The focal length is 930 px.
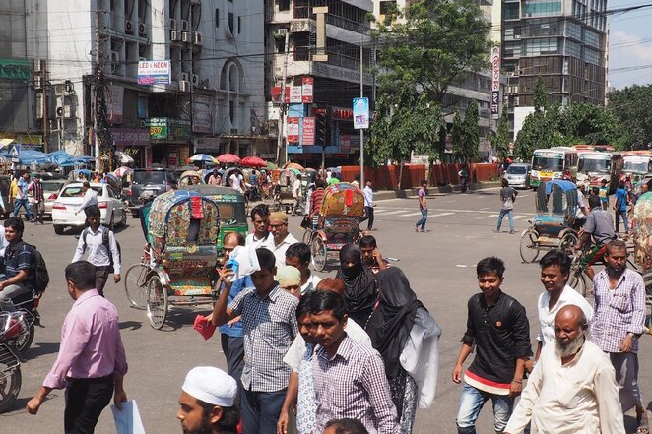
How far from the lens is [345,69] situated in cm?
7019

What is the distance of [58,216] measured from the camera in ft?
85.6

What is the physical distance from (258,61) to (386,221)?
110ft

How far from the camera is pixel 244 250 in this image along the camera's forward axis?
9.72 metres

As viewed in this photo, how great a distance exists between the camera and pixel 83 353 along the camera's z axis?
555cm

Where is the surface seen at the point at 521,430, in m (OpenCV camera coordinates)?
(1.12, 1.22, 5.31)

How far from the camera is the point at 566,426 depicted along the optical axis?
16.2 feet

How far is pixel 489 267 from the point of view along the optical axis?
6377 millimetres

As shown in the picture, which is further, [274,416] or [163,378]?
[163,378]

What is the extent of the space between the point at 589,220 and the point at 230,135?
152ft

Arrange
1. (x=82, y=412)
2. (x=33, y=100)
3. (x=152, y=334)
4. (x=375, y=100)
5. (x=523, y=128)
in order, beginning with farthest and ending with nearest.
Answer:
(x=523, y=128)
(x=375, y=100)
(x=33, y=100)
(x=152, y=334)
(x=82, y=412)

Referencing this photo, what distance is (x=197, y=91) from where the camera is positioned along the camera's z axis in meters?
56.0

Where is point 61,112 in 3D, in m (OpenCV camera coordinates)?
(-13.46, -5.30, 47.35)

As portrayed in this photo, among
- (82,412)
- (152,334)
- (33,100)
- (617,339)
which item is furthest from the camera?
(33,100)

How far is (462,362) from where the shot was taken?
6622 millimetres

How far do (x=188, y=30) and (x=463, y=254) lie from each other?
37.7m

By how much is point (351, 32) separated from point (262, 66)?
9483 millimetres

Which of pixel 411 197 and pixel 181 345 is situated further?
pixel 411 197

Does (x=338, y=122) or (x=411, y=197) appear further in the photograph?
(x=338, y=122)

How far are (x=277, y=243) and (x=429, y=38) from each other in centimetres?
4496

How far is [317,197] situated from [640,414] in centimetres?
1337

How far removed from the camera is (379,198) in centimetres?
4763

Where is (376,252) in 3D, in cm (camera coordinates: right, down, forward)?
(46, 32, 845)
